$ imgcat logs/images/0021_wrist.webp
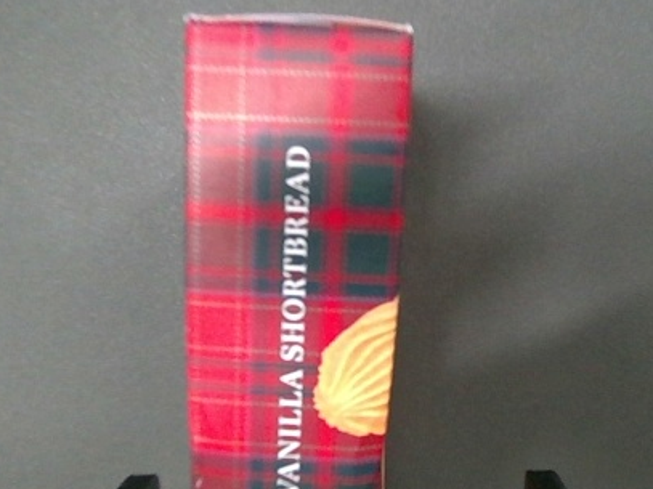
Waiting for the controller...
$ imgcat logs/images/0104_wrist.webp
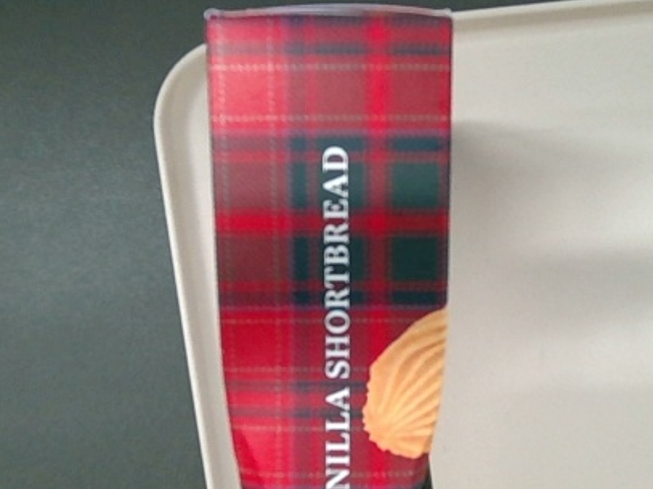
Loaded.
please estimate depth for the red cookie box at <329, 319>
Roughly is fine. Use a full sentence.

From the viewpoint of this photo, the red cookie box at <329, 319> is 104 millimetres away.

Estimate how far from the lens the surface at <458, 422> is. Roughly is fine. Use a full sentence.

The camera depth at the surface at <458, 422> is 262 millimetres.

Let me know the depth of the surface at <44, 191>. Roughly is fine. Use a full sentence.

The surface at <44, 191> lies at roughly 271 millimetres from the camera.

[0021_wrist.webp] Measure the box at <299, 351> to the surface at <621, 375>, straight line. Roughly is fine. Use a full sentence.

Taking depth into account, the box at <299, 351> and the surface at <621, 375> are 149 millimetres apart.

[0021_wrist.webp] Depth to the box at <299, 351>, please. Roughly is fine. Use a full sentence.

Measured from the camera, the box at <299, 351> is 117 millimetres away.

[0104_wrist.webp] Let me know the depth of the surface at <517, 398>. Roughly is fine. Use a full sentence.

The surface at <517, 398> is at a depth of 260 millimetres.

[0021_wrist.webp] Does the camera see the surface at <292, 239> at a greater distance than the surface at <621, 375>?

no

